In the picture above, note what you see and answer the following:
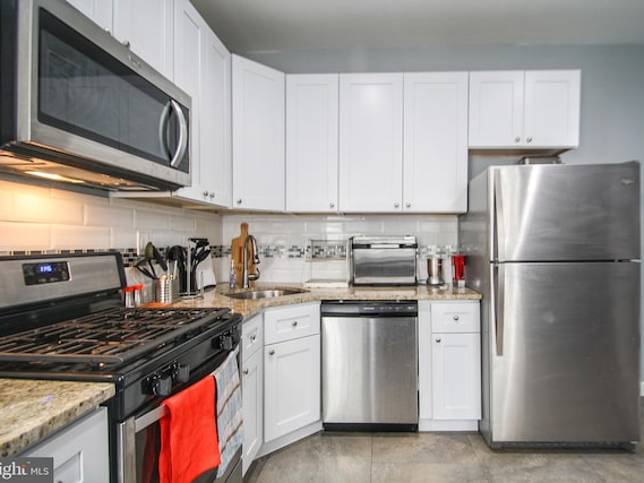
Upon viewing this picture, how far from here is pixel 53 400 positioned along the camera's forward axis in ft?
2.38

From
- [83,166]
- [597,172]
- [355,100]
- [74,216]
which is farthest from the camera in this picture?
[355,100]

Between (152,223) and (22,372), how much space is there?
1.17 m

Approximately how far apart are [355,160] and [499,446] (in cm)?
206

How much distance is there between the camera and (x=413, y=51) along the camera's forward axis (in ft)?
9.26

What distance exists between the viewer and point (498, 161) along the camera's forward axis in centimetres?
276

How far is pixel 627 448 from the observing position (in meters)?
2.01

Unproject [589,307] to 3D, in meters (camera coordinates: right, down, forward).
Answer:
(1.57, 0.38, 1.98)

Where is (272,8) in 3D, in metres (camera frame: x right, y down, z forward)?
(-0.33, -1.56, 2.35)

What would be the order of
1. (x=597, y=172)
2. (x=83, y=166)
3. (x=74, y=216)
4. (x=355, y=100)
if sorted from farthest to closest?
(x=355, y=100), (x=597, y=172), (x=74, y=216), (x=83, y=166)

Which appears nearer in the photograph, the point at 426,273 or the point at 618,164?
the point at 618,164

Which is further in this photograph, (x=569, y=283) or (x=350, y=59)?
(x=350, y=59)

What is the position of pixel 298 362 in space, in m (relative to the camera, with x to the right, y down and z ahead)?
(-0.14, 0.73, 2.11)

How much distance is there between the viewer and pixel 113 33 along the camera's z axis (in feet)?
4.14

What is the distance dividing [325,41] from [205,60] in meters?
1.19

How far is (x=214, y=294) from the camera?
2.26 m

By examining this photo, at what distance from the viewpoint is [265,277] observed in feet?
9.52

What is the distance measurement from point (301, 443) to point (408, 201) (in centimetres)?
175

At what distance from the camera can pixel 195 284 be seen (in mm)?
2065

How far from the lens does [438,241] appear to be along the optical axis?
278 cm

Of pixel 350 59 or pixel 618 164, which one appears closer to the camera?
pixel 618 164

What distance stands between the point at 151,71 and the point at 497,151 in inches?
93.5

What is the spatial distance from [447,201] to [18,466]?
8.04ft
